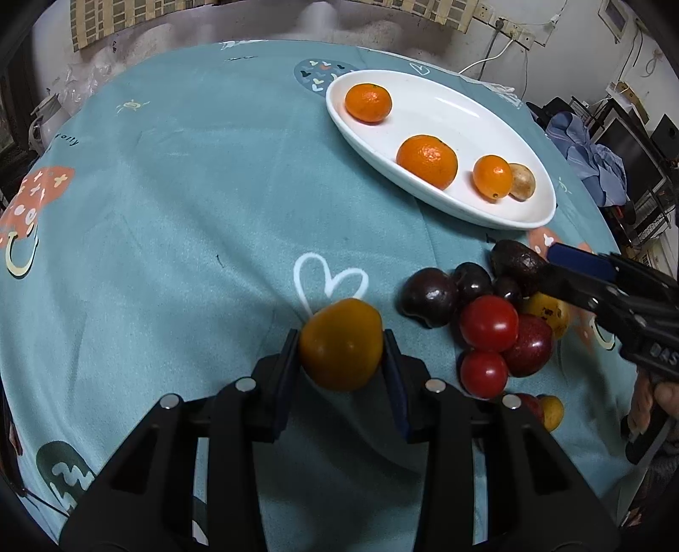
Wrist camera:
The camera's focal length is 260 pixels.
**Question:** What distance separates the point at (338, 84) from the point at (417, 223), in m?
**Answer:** About 0.160 meters.

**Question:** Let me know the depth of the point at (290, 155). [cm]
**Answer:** Roughly 18.5 centimeters.

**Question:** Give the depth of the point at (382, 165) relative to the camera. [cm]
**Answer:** The camera is 15.7 centimeters from the point at (382, 165).

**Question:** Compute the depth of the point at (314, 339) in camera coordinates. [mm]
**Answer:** Approximately 101 millimeters.

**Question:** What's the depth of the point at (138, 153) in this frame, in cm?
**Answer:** Close to 15.8 centimeters.

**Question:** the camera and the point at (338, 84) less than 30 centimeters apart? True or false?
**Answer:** true

